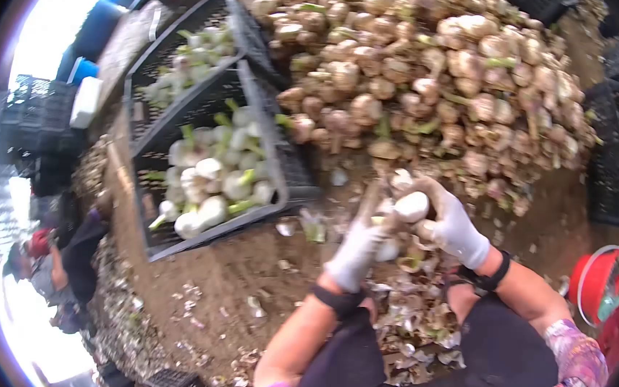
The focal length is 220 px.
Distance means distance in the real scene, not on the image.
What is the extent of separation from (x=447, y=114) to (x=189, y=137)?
0.537 m

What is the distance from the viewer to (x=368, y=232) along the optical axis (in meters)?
0.279

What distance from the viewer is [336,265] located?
0.936 feet

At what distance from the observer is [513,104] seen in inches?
9.96

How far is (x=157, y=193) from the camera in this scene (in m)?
0.514

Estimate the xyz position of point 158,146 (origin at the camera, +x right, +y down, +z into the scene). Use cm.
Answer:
(-40.0, -12.1, 47.9)

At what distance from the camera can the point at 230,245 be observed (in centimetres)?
61.5

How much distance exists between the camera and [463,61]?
0.827 feet

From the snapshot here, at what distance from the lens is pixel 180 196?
0.520 meters

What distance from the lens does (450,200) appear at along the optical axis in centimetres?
25.0

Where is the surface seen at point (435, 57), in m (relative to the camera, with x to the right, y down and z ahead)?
(0.217, -0.239, 0.290)

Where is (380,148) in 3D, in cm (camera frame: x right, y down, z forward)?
(13.5, -8.5, 40.5)

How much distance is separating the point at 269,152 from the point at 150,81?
583 millimetres

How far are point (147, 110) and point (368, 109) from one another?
691 mm

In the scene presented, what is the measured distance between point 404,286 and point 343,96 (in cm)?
43.2

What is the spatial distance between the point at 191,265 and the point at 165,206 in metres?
0.285

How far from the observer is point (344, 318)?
321 millimetres

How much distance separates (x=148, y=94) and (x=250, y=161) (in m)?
0.449
